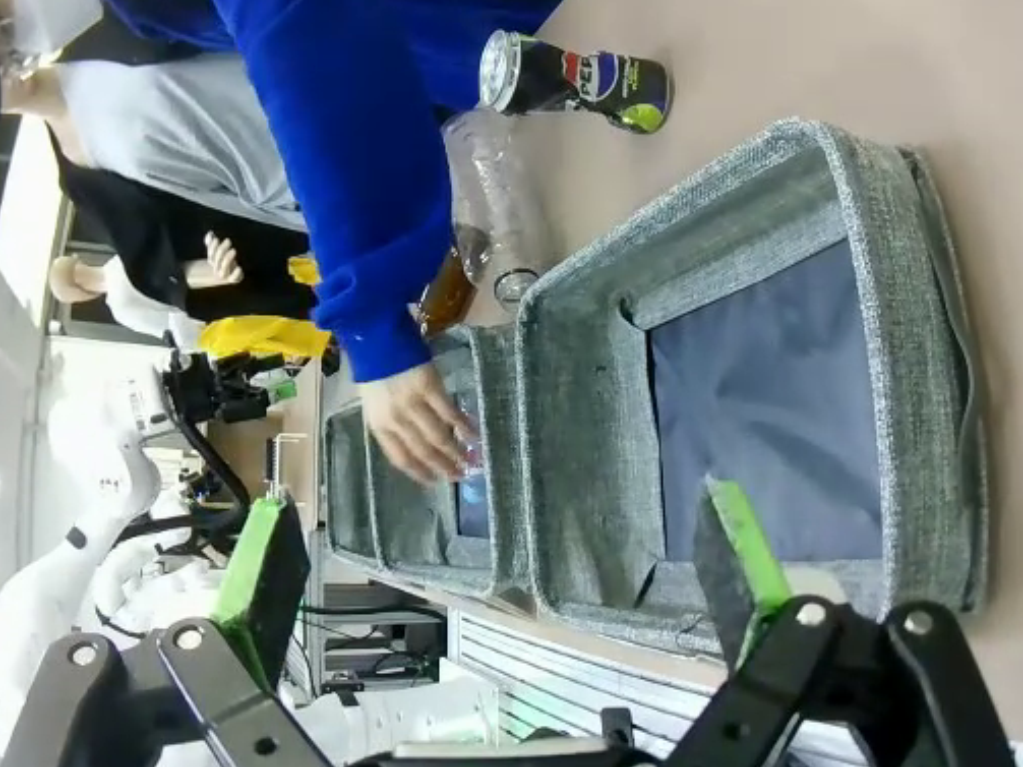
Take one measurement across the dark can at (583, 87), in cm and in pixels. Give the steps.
Real span ≈ 13.8 cm
Opposite edges: (481, 67), (669, 105)
Apparent span = √((669 − 481)² + (105 − 67)²) = 192 px
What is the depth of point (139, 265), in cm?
127.2
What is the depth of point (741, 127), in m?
0.440
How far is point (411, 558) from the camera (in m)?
0.779
